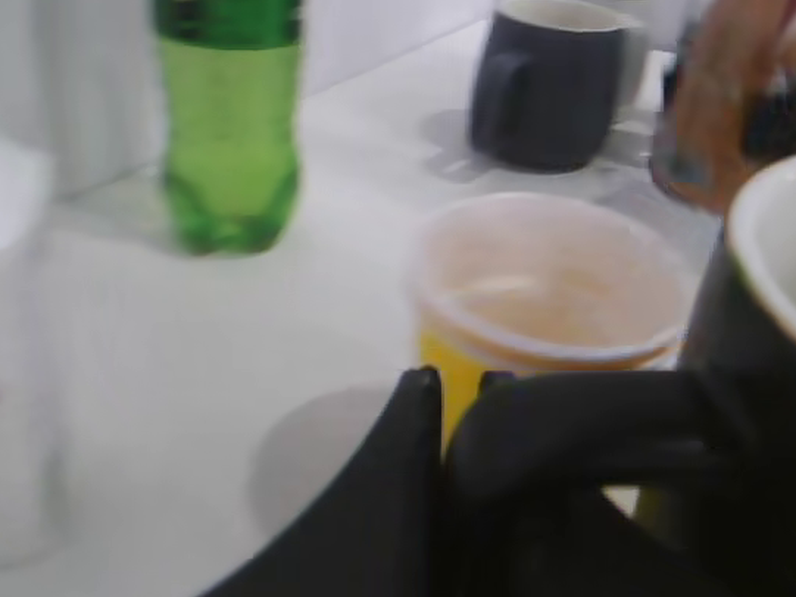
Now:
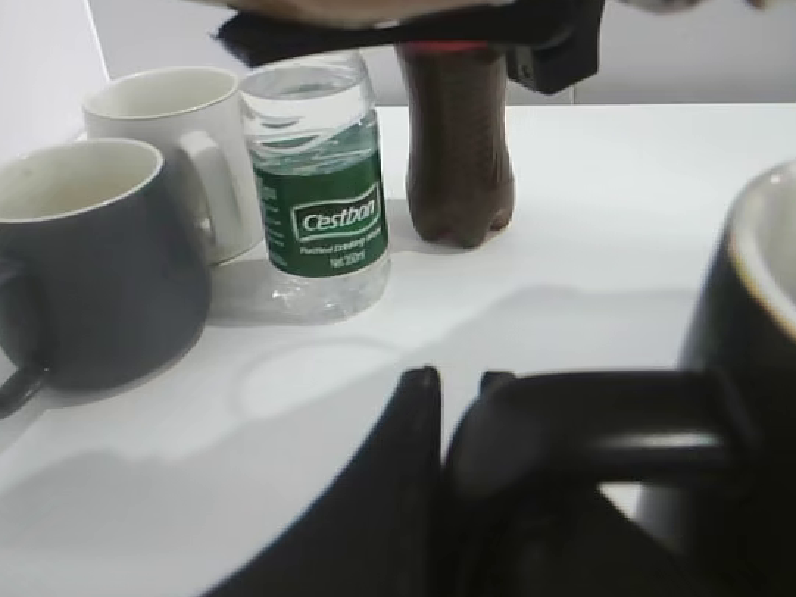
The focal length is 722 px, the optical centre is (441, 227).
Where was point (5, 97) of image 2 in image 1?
out of view
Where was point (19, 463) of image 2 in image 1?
[481, 189]
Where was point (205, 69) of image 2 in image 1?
out of view
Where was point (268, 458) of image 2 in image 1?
[655, 236]
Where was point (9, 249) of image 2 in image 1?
[525, 43]
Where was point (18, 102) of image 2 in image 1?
out of view
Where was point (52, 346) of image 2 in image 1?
[518, 122]
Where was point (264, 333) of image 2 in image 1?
[639, 172]
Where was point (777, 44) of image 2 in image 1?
out of view
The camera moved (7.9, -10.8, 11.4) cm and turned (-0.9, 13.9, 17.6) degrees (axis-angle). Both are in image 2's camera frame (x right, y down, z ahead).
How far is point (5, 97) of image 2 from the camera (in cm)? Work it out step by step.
In image 1: out of view, so can't triangulate
Depth ≈ 49.5 cm
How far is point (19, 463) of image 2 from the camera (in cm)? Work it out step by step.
In image 1: (481, 189)
Lens distortion: small
Without the rotation = (481, 189) rotated by (0.9, -13.9, -17.6) degrees = (291, 194)
Parallax in x = 291 - 19 = 272 px
Pixels from centre = 291 - 441 = -150 px
Depth = (focal length × move right - pixels from centre × move ahead) / parallax = (722 × 7.9 - (-150) × 11.4) / 272 = (5703.8 - (-1710)) / 272 = 7413.8 / 272 = 27.3 cm
